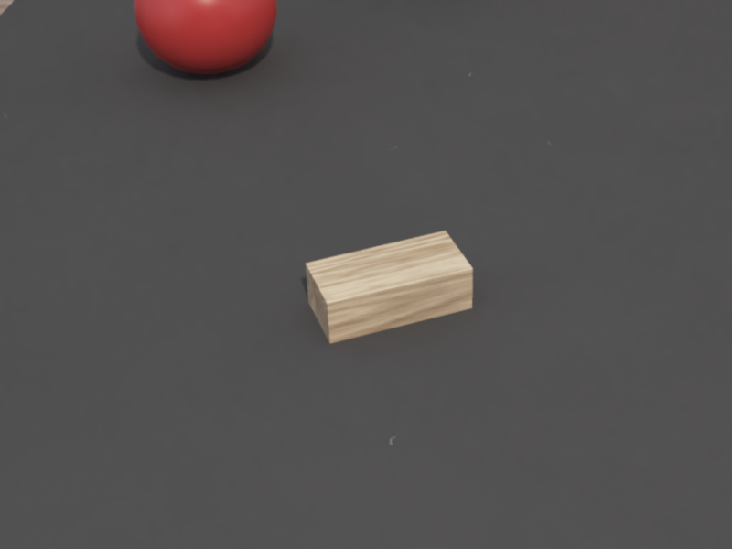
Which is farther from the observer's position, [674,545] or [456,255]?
[456,255]

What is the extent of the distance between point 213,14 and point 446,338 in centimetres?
20.1

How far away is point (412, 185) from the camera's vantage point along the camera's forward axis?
0.480 meters

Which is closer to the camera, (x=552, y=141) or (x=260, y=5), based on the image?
(x=552, y=141)

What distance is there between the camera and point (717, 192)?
0.468 m

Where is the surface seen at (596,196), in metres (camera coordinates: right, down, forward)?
(0.088, -0.030, 0.469)

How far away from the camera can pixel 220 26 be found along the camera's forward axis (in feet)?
1.731

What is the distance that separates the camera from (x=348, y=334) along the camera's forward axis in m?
0.405

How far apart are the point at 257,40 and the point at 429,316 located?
19.0 centimetres

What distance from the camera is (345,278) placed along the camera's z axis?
0.405 metres

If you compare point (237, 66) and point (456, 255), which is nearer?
point (456, 255)

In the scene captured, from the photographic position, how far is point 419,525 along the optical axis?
13.36 inches

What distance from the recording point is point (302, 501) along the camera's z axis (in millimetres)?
348

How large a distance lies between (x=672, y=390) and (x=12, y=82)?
13.36 inches

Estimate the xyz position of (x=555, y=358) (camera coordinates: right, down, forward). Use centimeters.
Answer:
(6.1, 2.7, 39.4)

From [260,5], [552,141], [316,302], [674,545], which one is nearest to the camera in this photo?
[674,545]

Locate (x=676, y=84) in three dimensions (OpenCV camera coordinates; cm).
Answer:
(13.6, -8.3, 53.8)

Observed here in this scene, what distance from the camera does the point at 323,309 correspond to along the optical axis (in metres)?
0.402

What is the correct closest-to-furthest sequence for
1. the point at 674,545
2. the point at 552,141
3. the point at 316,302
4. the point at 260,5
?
the point at 674,545 → the point at 316,302 → the point at 552,141 → the point at 260,5

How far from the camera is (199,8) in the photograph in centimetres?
52.3

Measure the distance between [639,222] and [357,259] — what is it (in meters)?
0.112

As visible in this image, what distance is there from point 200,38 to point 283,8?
9.9cm
